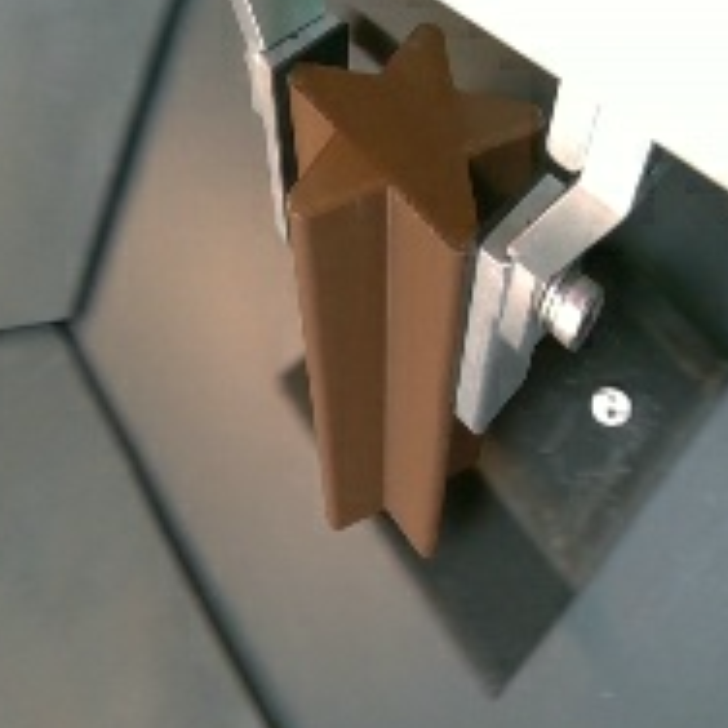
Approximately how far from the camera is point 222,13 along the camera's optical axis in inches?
12.13

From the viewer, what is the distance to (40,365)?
0.38m

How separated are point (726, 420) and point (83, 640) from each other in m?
0.30

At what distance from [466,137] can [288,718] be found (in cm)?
24.0

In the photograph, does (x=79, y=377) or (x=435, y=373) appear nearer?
(x=435, y=373)

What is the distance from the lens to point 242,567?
1.004 ft

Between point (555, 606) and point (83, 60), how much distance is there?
1.012 feet

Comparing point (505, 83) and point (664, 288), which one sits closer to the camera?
point (664, 288)

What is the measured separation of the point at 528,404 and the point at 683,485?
5.3cm

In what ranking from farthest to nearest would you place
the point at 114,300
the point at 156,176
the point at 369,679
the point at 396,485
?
the point at 114,300 > the point at 156,176 > the point at 369,679 > the point at 396,485

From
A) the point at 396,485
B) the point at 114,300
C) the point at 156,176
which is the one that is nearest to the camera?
the point at 396,485

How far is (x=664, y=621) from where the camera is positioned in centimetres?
19.5

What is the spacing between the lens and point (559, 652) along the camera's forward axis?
8.44 inches

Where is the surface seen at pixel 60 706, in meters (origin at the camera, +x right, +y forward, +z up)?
(-0.151, 0.291, -0.128)

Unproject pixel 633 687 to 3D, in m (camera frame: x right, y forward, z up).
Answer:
(0.092, 0.200, -0.083)

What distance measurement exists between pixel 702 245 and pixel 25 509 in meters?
0.34

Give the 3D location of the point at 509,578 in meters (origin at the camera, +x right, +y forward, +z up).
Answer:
(0.050, 0.206, -0.056)

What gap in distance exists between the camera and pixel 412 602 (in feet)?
0.82

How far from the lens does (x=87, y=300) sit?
37.9 centimetres

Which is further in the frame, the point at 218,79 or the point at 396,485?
the point at 218,79

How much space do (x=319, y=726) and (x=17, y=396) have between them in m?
0.24

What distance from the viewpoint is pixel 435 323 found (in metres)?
0.12

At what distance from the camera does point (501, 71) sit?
227mm
